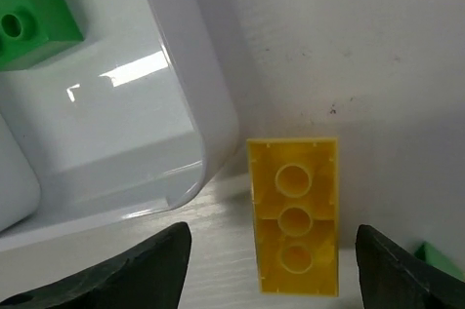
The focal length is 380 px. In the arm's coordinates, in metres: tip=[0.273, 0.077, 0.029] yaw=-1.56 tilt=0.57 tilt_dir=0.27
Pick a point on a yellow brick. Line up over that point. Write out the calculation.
Yellow brick: at (294, 215)
Going straight down, the gripper lands at: (271, 233)
Error right in the image ≈ 0.009 m
Error up in the image ≈ 0.009 m
Image right, in the arm's axes = (cos(yaw), sin(yaw)) = (cos(-1.56), sin(-1.56)) = (0.011, -1.000)
Image up, in the arm's axes = (-sin(yaw), cos(yaw)) = (1.000, 0.011)
Move = error right × image right + error up × image up = 0.009 × (0.011, -1.000) + 0.009 × (1.000, 0.011) = (0.009, -0.009) m
Goal = tip + move = (0.273, 0.077) + (0.009, -0.009) = (0.282, 0.068) m
Length of the move = √(0.009² + (-0.009)²) = 0.013 m
Lined up to begin with (within 0.02 m)? 0.013 < 0.02, so yes
